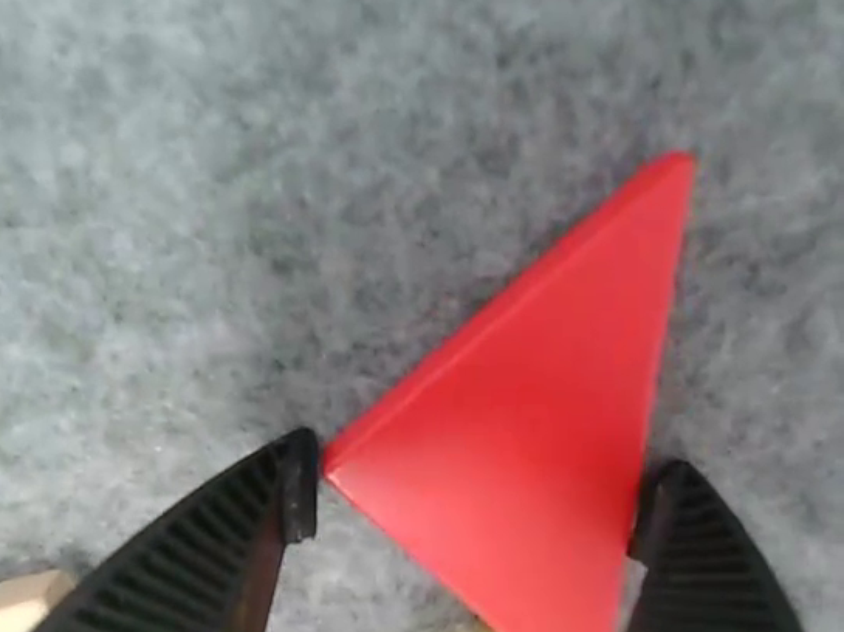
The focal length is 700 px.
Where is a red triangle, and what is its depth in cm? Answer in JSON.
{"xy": [494, 462], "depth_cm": 10.9}
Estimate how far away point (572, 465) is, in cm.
10.7
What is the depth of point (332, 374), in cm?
11.3
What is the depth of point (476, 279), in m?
0.105
